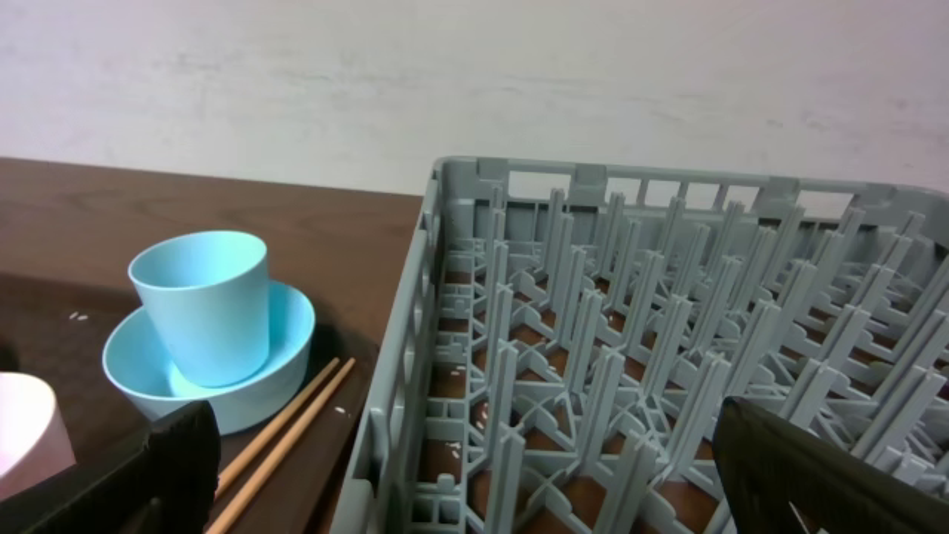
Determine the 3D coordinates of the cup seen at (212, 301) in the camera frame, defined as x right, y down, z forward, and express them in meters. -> (-0.146, 0.021, 0.273)
